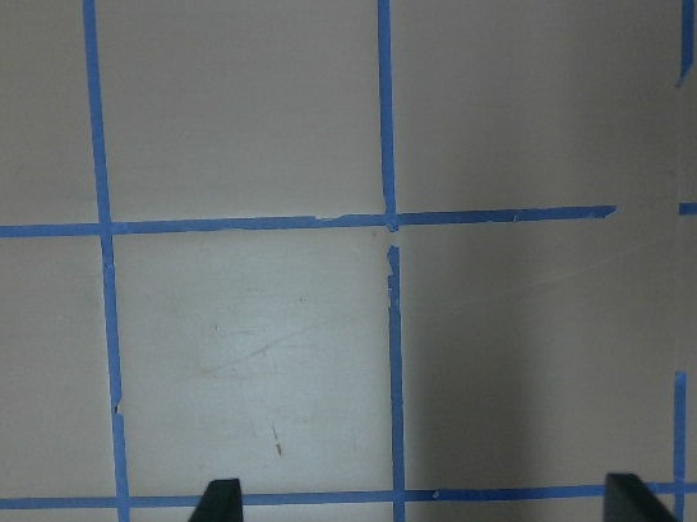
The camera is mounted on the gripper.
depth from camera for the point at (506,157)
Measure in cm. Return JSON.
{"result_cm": 48.3}
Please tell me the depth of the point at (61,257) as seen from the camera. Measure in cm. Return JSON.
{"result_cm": 50.9}
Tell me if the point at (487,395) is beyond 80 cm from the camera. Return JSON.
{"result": false}
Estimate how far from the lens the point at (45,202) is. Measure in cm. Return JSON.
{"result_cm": 50.7}
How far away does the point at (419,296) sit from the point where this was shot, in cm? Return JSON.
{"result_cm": 49.4}
